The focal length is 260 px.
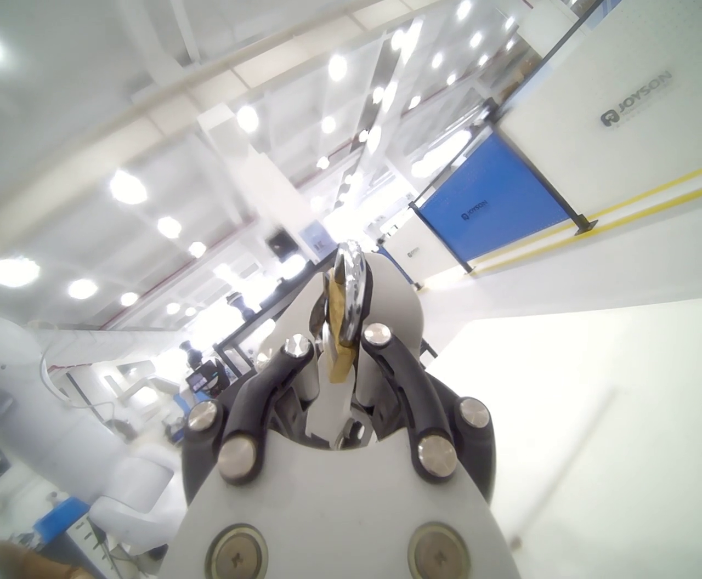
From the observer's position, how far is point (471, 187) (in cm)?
261.5

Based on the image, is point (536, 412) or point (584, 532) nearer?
point (584, 532)

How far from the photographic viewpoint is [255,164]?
2571 mm

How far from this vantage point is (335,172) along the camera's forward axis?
4.873 meters

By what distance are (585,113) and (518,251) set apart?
1.357 meters

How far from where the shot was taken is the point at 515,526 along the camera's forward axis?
9.60 inches

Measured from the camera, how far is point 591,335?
0.365m

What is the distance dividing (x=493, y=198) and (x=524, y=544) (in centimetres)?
282.1

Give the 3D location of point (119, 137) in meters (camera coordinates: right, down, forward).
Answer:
(-1.847, -1.190, 2.083)

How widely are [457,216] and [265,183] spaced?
2.166 meters

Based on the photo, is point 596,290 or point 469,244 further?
point 469,244

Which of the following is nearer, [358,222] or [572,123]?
[572,123]

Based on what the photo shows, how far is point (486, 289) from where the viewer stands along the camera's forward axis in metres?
2.567

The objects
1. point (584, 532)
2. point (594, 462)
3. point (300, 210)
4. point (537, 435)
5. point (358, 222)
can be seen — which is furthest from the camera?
point (358, 222)

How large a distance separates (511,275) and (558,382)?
237.9 centimetres

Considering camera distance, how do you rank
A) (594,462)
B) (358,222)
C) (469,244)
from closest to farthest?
(594,462) → (469,244) → (358,222)

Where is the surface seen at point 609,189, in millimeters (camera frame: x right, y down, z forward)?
(1847, -628, 1673)

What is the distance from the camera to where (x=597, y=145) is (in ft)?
5.144

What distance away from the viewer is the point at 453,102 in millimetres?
4921

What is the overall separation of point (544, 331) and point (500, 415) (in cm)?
18.0

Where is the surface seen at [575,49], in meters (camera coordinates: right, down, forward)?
(1.338, -1.323, 1.332)

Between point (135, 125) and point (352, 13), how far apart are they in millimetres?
2388

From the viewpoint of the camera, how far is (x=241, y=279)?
5.169 m
